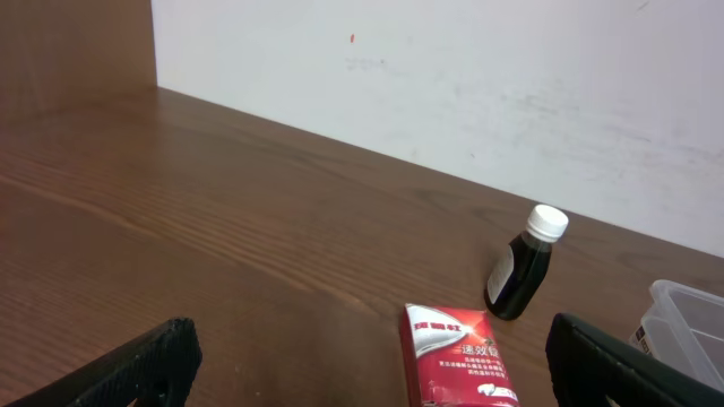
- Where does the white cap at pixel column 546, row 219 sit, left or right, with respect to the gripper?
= right
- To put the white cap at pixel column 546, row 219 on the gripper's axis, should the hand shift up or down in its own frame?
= down
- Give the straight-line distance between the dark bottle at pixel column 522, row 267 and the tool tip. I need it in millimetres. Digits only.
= 273
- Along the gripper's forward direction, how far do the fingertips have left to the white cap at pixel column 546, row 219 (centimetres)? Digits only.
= 20.1
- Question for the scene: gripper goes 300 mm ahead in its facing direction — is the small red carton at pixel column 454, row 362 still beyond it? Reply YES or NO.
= NO.
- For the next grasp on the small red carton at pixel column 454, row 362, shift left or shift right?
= right
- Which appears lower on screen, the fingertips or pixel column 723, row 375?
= Pixel column 723, row 375.
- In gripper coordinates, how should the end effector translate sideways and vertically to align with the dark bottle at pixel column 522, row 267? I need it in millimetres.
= 141 right and 123 down
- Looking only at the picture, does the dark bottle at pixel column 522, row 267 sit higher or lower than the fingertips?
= Higher.
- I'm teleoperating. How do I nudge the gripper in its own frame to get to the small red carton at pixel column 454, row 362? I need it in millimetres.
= 63 right, 138 down and 109 forward
